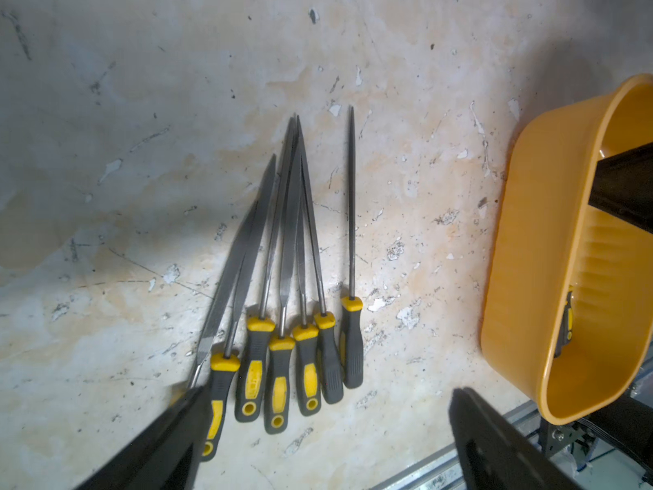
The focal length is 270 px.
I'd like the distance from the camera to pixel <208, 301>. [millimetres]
165 millimetres
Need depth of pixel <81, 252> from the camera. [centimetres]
13.9 centimetres
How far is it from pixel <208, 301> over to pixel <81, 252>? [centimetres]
6.3 centimetres
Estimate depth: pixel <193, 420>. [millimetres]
74 millimetres
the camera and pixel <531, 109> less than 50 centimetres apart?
Yes
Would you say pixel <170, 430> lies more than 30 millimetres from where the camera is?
Yes
